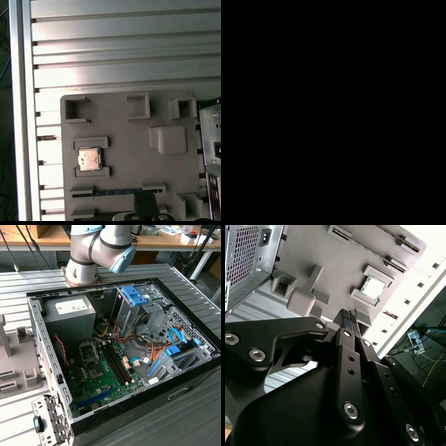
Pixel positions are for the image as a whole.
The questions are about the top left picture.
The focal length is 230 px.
<question>Tell me the distance from the viewpoint to the cpu at (89, 159).</question>
<answer>Depth: 35 centimeters.</answer>
<question>Estimate the distance from the camera to the spot at (49, 126).</question>
<answer>Approximately 38 centimeters.</answer>
<question>Going by depth from the camera, is the spot at (24, 11) the nearer one relative to the grey tray at (128, 119)? Write 1 for yes and 0 for no.</question>
<answer>0</answer>
<question>What depth would a depth sensor at the camera report for the spot at (86, 85)?</question>
<answer>Approximately 38 centimeters.</answer>
<question>Range to the spot at (205, 215)?</question>
<answer>That's 34 centimeters.</answer>
<question>What is the distance between the camera and the spot at (101, 204)?</question>
<answer>It's roughly 36 centimeters from the lens.</answer>
